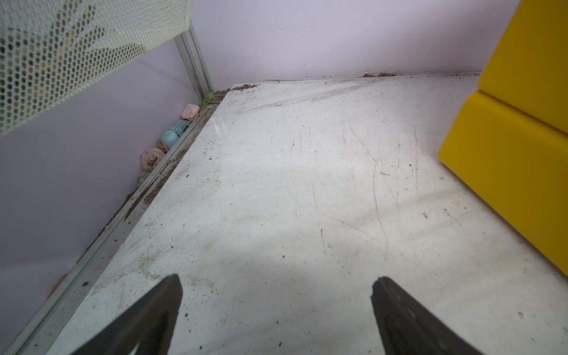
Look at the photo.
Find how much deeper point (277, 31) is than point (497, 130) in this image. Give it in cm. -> Approx. 21.0 centimeters
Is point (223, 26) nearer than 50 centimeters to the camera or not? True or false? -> True
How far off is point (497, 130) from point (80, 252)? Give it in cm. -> Approx. 45.2 centimeters
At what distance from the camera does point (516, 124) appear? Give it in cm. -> Approx. 14.3 centimeters
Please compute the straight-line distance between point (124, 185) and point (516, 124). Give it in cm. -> Approx. 44.0 centimeters
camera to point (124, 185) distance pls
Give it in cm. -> Approx. 30.5 centimeters
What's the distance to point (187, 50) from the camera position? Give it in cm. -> Approx. 40.1 centimeters
